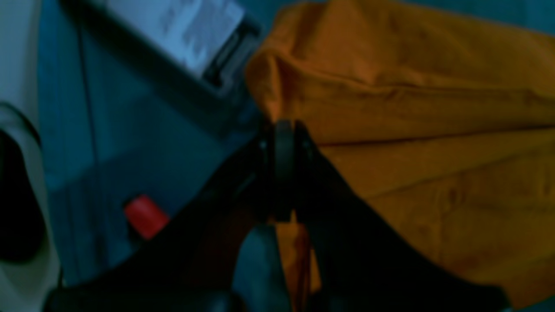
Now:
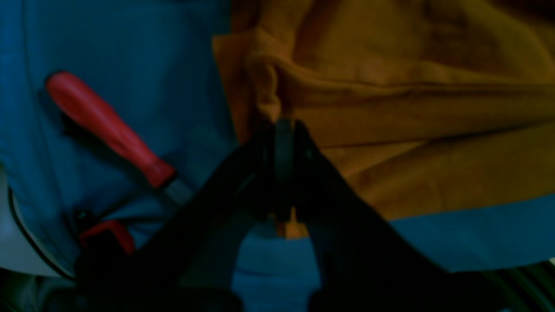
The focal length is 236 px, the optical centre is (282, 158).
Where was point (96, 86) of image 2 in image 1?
[157, 203]
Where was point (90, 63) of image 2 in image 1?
[155, 186]
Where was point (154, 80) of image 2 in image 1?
hidden
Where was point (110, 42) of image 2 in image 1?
[176, 173]
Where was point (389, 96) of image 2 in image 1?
moved
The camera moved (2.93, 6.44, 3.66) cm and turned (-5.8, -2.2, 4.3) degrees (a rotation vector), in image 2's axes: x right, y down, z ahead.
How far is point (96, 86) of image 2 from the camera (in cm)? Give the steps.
In image 1: (157, 203)
Lens distortion: small
Corrected for the turn = (157, 203) rotated by (5.8, 2.2, -4.3) degrees = (173, 187)
Shift in y = 187 − 86 = 101 px
Pixels from centre = 187 − 158 = 29 px
Depth = (focal length × move down − pixels from centre × move ahead) ÷ shift = (236 × 6.44 − 29 × 3.66) ÷ 101 = (1519.84 − 106.14) ÷ 101 = 1413.7 ÷ 101 = 14.0 cm
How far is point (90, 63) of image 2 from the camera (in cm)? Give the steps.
In image 1: (155, 186)
Lens distortion: small
Corrected for the turn = (155, 186) rotated by (5.8, 2.2, -4.3) degrees = (169, 171)
Shift in y = 171 − 63 = 108 px
Pixels from centre = 171 − 158 = 13 px
Depth = (focal length × move down − pixels from centre × move ahead) ÷ shift = (236 × 6.44 − 13 × 3.66) ÷ 108 = (1519.84 − 47.58) ÷ 108 = 1472.26 ÷ 108 = 13.6 cm
